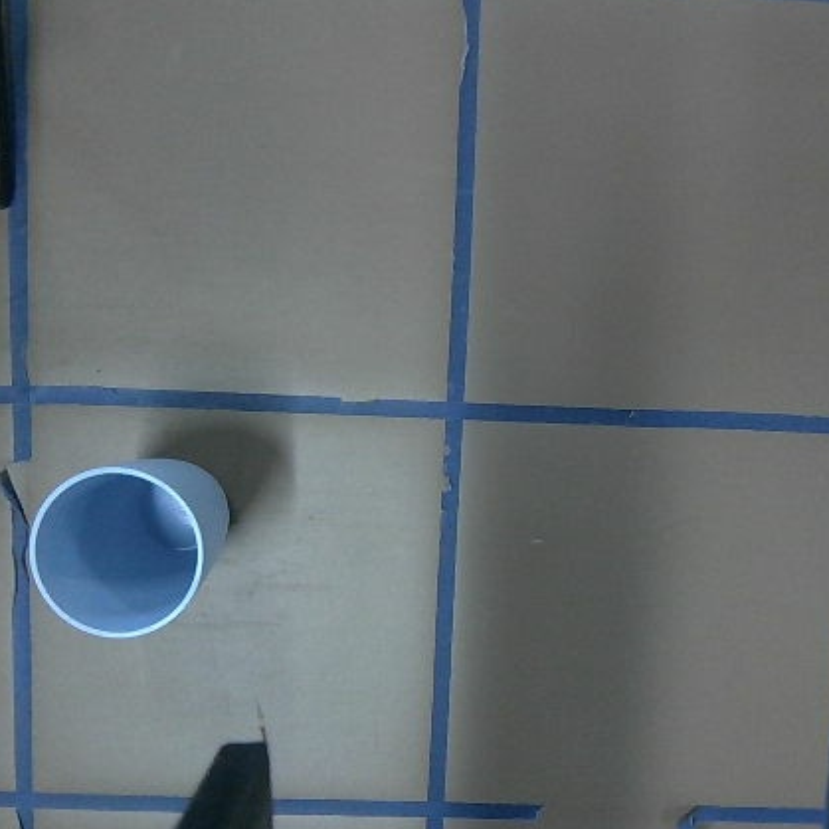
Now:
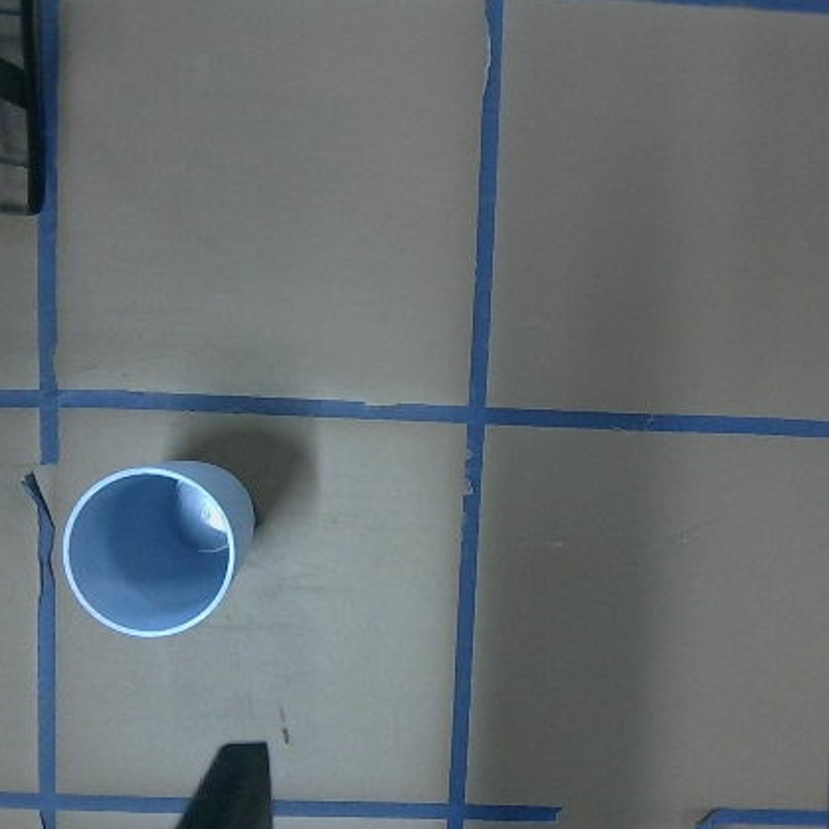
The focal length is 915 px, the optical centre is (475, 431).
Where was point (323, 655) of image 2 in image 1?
[301, 653]
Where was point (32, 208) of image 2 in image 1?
[2, 202]
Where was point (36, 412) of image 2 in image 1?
[9, 409]
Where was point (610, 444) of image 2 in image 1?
[590, 439]
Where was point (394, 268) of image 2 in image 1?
[370, 261]
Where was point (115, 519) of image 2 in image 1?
[84, 518]
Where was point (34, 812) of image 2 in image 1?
[10, 810]
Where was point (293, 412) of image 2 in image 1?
[269, 408]
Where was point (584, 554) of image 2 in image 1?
[564, 551]
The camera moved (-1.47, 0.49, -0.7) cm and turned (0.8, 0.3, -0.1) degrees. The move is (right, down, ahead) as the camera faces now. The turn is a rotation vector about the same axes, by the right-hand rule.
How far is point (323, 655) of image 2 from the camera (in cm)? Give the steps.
In image 1: (301, 653)
Lens distortion: small
With the camera's turn undone = (301, 653) rotated by (-0.8, -0.3, 0.1) degrees = (295, 666)
Shift in x = 295 - 323 = -28 px
Pixels from centre = 295 - 475 = -180 px
Depth = (focal length * move right - pixels from centre * move ahead) / shift = (915 * (-1.47) - (-180) * (-0.7)) / (-28) = (-1345.05 - 126) / (-28) = -1471.05 / (-28) = 52.5 cm
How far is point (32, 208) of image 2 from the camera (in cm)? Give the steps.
In image 1: (2, 202)
Lens distortion: small
With the camera's turn undone = (2, 202) rotated by (-0.8, -0.3, 0.1) degrees = (-2, 214)
Shift in x = -2 - 32 = -34 px
Pixels from centre = -2 - 475 = -477 px
Depth = (focal length * move right - pixels from centre * move ahead) / shift = (915 * (-1.47) - (-477) * (-0.7)) / (-34) = (-1345.05 - 333.9) / (-34) = -1678.95 / (-34) = 49.4 cm
